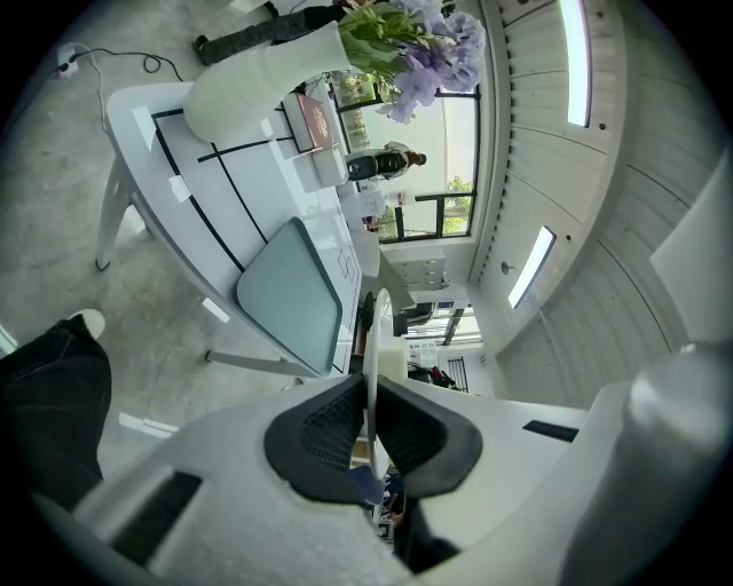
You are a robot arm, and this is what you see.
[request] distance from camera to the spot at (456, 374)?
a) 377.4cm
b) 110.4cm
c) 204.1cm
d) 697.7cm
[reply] d)
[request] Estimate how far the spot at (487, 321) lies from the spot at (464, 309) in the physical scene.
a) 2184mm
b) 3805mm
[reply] a)
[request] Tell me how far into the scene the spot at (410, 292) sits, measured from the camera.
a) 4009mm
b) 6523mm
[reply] a)
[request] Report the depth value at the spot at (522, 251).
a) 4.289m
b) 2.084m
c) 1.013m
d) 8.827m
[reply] b)
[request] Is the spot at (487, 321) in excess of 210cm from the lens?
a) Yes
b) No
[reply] a)
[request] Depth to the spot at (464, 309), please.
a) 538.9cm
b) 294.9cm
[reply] a)
